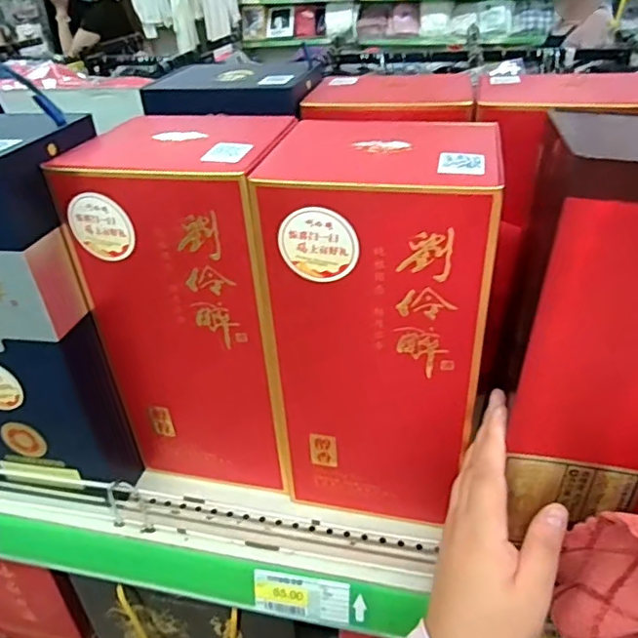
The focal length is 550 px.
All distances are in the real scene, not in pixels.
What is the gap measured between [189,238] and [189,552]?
0.269 meters

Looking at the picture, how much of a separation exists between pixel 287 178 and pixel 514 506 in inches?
10.28

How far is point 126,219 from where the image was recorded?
374 mm

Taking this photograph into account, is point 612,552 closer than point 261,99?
Yes

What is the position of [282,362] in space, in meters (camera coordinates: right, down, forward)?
(-0.027, 0.032, 0.405)

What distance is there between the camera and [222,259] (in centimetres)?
37.3

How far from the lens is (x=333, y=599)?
1.427ft

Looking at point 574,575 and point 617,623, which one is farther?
point 574,575

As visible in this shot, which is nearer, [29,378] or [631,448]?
[631,448]

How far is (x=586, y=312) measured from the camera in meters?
0.290

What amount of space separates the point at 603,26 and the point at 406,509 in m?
2.625

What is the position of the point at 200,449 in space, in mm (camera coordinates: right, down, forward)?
(-106, 117, 497)

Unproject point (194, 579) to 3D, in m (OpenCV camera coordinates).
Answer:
(-0.104, 0.218, 0.462)

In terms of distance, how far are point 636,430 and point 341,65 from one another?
226.6 cm

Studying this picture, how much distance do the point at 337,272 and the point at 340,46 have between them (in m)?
2.202

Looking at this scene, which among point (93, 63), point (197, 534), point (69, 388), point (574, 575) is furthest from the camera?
point (93, 63)

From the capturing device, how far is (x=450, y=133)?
0.377 m

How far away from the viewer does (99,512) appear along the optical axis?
483 millimetres

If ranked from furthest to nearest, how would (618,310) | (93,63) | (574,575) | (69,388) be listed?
1. (93,63)
2. (69,388)
3. (574,575)
4. (618,310)

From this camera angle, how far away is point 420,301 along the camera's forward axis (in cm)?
34.4

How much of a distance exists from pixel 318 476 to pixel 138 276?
218 millimetres

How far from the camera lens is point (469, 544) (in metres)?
0.338

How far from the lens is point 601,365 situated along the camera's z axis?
305 millimetres
